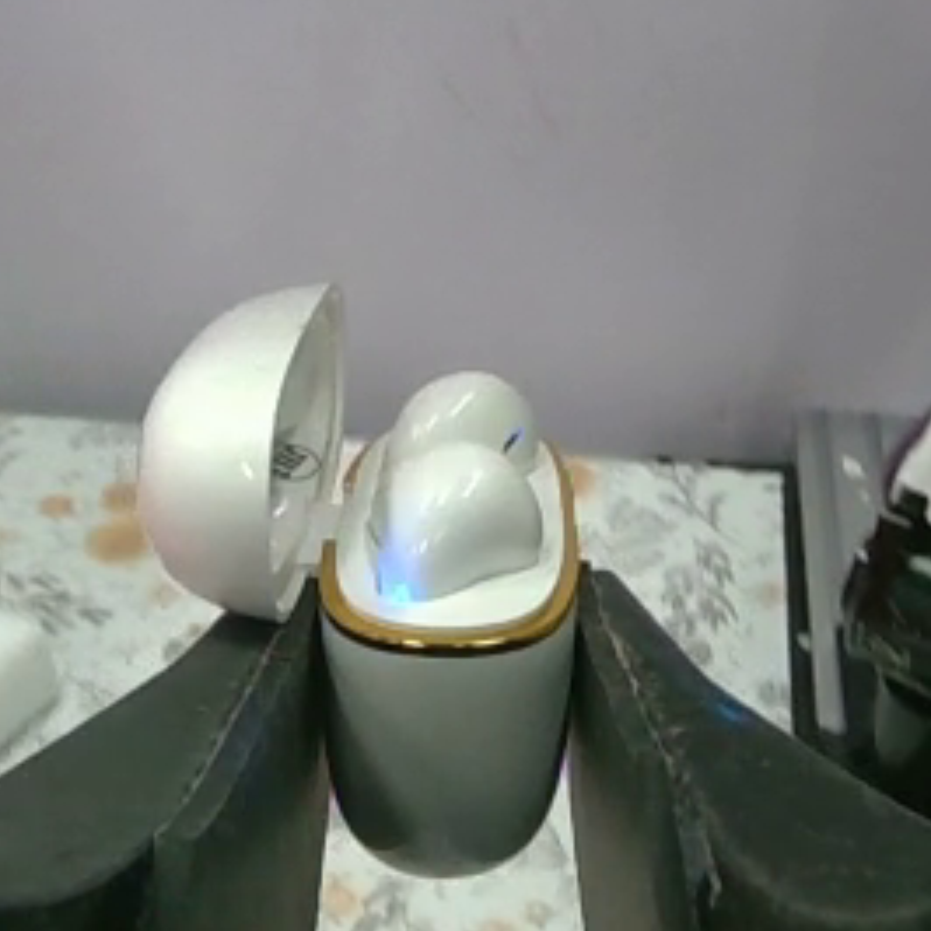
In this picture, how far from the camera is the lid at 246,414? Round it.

Roughly 11 cm

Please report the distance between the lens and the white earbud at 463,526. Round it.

Roughly 12 cm

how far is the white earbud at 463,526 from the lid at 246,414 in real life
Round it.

Roughly 2 cm

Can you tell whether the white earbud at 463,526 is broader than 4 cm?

No

